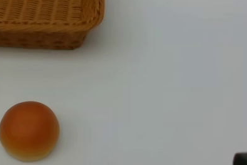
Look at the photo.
[request] Let's figure out how wide the peach-like fruit @ (29,131) is.
(A) 12.8 cm
(B) 25.6 cm
(C) 6.4 cm
(D) 3.2 cm
[reply] C
[request] Depth to the peach-like fruit @ (29,131), please.
(A) 17.9 cm
(B) 12.1 cm
(C) 26.4 cm
(D) 38.9 cm
[reply] D
